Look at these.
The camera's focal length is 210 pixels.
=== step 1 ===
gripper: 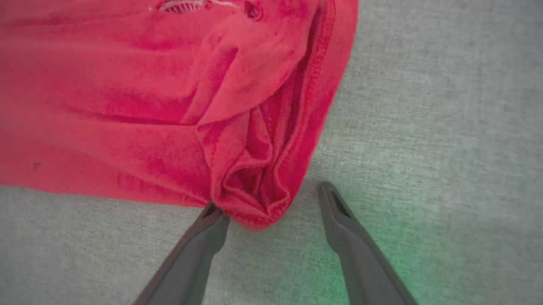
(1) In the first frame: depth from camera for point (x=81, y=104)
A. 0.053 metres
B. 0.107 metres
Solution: B
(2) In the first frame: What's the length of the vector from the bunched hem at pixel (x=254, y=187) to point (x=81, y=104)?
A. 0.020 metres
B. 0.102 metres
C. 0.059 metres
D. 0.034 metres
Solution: B
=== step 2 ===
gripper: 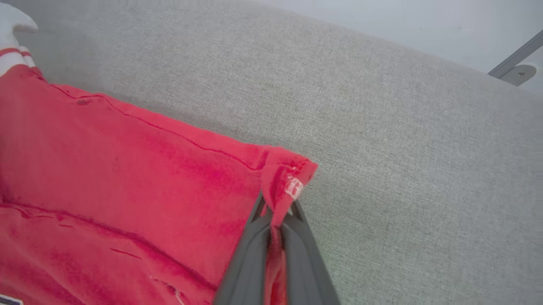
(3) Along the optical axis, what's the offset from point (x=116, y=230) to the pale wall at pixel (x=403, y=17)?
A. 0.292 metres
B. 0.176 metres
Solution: B
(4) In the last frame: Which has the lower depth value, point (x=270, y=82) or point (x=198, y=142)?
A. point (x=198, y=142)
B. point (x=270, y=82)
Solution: A
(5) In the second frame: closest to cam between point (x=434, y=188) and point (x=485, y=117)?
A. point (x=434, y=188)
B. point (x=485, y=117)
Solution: A
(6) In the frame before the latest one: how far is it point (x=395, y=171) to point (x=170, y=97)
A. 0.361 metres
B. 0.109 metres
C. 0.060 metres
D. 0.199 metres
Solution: B
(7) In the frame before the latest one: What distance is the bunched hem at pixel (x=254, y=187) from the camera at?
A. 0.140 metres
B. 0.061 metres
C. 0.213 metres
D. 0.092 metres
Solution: D
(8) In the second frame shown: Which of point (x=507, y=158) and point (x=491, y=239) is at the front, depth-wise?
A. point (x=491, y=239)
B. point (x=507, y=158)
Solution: A
